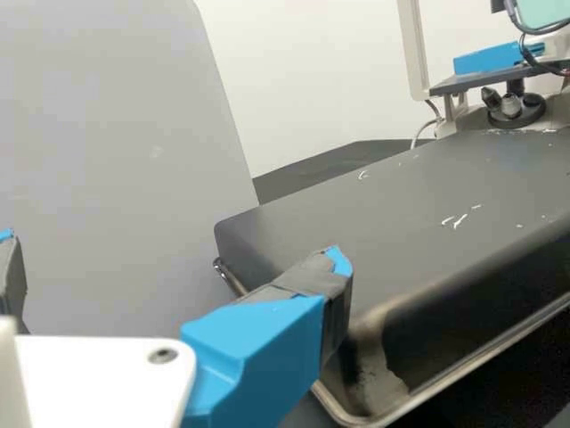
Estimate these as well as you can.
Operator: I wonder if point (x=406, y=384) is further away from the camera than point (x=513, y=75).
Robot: No
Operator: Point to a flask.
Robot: Not in this picture
